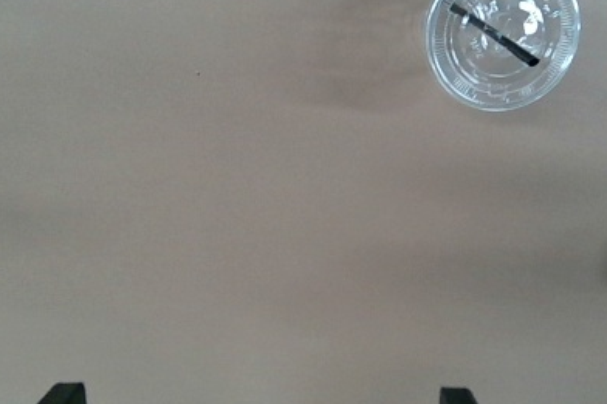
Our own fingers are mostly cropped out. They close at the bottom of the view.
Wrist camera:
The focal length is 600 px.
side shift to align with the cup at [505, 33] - 14 cm to the right
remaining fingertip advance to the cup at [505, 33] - 24 cm
